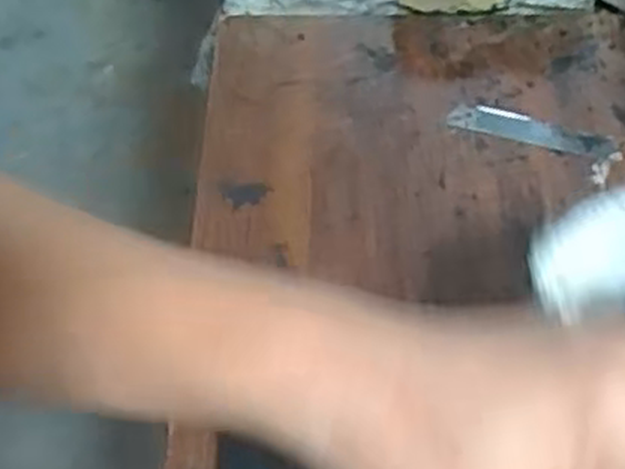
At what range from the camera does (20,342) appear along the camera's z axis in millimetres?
291

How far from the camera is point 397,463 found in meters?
0.24

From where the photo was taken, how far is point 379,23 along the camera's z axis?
0.61m

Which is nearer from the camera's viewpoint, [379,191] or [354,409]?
[354,409]

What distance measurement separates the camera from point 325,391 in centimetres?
24.9

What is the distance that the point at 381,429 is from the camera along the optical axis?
24.2 centimetres

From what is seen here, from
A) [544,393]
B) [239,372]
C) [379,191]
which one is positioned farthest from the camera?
[379,191]

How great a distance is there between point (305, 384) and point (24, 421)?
50.18 inches

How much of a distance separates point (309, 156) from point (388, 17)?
0.11 meters

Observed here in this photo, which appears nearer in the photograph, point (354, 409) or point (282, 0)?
point (354, 409)

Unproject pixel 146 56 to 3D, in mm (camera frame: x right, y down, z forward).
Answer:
(-318, -343, 1861)

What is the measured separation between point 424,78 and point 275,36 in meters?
0.10

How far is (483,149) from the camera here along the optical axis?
55.9 cm

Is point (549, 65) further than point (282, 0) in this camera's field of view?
No

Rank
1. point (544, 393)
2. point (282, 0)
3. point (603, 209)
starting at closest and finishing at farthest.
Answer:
point (544, 393) → point (603, 209) → point (282, 0)

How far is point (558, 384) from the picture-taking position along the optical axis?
0.23 metres

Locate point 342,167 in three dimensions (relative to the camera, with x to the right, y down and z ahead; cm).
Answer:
(1.8, -3.9, 56.1)

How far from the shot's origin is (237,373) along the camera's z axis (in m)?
0.26

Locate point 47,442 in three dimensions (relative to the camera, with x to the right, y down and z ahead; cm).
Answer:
(-38.0, 29.9, 142.4)

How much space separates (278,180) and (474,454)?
0.34 metres

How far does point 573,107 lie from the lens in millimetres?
569

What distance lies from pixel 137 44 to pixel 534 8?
54.52 inches

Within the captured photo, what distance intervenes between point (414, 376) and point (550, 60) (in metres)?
0.39
